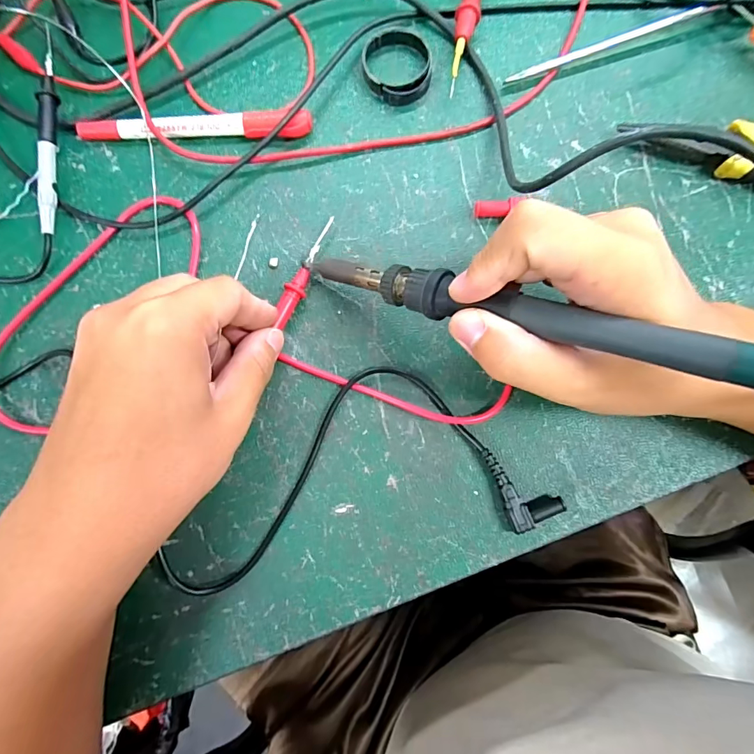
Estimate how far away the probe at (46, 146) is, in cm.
26.2
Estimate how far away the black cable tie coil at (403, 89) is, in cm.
27.0
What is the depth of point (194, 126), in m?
0.254
